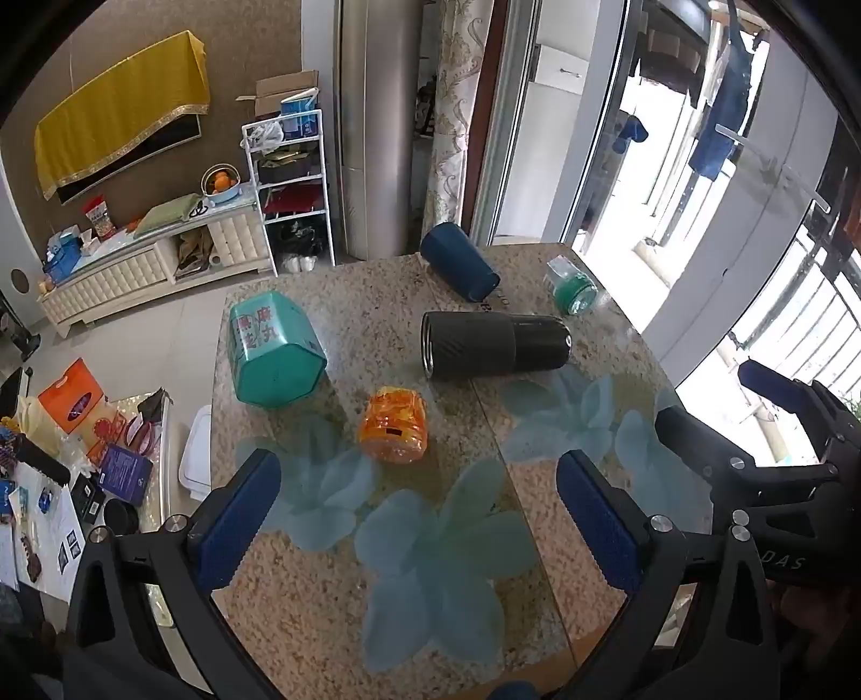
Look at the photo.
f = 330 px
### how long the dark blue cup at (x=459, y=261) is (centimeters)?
11.6

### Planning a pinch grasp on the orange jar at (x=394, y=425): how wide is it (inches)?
2.2

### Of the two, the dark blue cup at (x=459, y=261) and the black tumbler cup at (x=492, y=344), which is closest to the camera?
black tumbler cup

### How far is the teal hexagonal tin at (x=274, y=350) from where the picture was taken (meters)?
0.256

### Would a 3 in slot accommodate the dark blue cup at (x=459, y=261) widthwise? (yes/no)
Yes

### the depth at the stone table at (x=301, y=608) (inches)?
8.1

